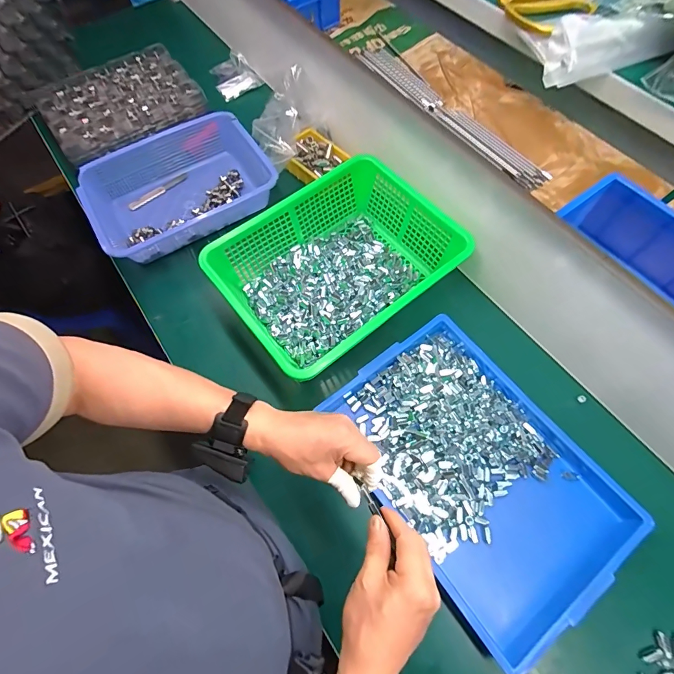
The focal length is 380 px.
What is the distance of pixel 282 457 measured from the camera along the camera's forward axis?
15.54 inches

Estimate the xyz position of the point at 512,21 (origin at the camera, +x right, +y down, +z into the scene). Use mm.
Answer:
(158, -284, 337)

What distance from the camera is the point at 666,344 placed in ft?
1.735

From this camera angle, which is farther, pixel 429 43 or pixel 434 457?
pixel 429 43

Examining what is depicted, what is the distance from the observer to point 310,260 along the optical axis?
72.6 centimetres

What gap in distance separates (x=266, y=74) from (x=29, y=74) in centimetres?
56.5

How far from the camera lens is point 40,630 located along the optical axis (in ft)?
0.558

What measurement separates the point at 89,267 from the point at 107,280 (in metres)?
0.061

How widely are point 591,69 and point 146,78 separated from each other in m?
1.027

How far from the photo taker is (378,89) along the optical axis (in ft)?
2.681

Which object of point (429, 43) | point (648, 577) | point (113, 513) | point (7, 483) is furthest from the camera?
point (429, 43)

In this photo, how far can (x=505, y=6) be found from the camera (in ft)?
1.122

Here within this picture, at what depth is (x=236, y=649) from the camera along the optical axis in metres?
0.269

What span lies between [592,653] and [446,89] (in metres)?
1.152

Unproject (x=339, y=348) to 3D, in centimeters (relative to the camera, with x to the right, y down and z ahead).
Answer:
(0.3, 1.7, 57.2)

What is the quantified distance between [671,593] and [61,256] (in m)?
1.318

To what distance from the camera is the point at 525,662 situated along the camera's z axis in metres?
0.464

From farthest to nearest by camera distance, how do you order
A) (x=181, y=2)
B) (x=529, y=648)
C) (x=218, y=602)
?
(x=181, y=2)
(x=529, y=648)
(x=218, y=602)

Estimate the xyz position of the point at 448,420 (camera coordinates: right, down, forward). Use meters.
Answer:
(0.178, 0.133, 0.602)

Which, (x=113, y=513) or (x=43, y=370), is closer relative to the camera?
(x=113, y=513)

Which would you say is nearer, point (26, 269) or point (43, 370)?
point (43, 370)

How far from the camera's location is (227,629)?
0.274m

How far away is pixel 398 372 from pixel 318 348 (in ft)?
0.467
